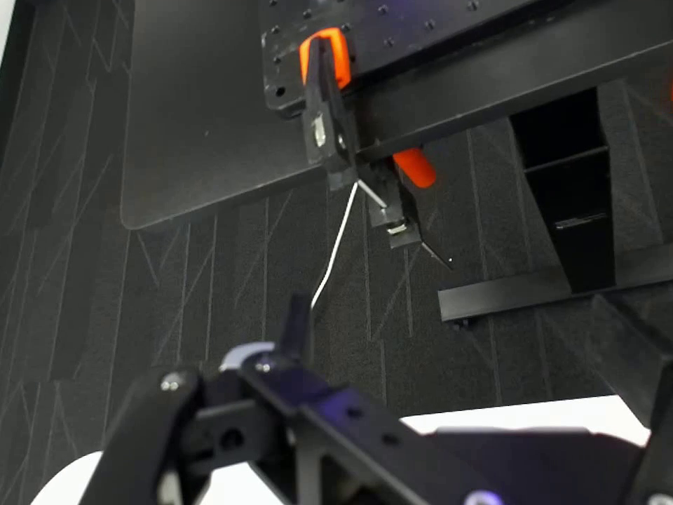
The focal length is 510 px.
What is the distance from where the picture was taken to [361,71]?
29.4 cm

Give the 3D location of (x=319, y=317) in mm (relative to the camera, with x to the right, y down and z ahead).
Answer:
(-41, 159, 1260)

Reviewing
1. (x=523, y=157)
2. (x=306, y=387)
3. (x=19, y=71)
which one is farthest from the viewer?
(x=19, y=71)

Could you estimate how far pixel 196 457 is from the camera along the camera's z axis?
11.2 centimetres

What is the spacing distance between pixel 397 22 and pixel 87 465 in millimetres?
504

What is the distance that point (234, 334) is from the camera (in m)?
1.38

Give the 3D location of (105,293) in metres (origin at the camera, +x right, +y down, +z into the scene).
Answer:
(-0.750, 0.134, 1.698)

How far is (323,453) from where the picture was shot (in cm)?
9.1

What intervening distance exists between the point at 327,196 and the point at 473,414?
1048mm

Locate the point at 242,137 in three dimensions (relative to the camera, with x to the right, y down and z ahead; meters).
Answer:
(-0.062, -0.076, 0.340)

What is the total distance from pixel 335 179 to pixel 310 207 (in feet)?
3.67

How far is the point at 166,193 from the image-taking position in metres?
0.36

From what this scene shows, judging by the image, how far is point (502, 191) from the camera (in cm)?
114.1

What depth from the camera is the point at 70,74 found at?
7.225ft

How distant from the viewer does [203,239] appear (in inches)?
60.69

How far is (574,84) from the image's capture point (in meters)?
0.25

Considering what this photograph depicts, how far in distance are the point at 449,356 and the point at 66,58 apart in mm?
2113

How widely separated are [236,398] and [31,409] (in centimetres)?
193.7

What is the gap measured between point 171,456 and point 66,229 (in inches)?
80.75

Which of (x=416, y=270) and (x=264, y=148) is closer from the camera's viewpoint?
(x=264, y=148)

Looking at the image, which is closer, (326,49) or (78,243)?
(326,49)

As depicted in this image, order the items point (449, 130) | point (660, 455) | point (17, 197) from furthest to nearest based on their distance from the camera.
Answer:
point (17, 197) → point (449, 130) → point (660, 455)

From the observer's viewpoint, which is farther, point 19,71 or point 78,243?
point 19,71
